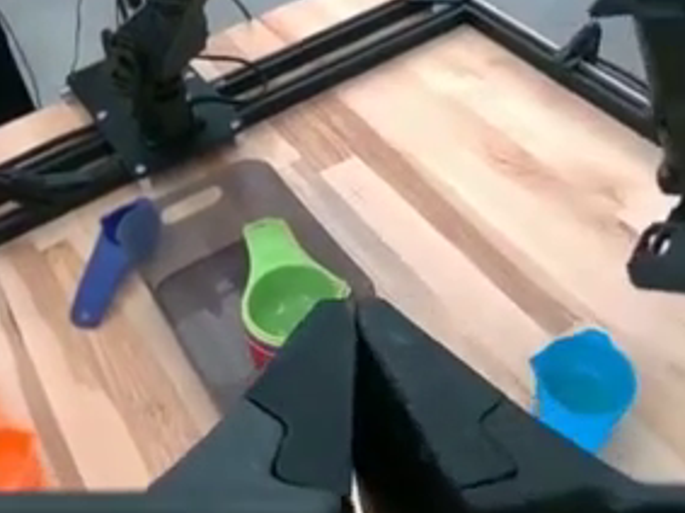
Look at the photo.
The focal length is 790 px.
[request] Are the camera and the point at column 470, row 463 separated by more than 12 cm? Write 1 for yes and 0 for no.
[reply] 0
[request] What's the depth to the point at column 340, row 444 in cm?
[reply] Approx. 6.8 cm.
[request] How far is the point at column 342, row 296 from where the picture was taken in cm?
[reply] Approx. 58.4 cm.
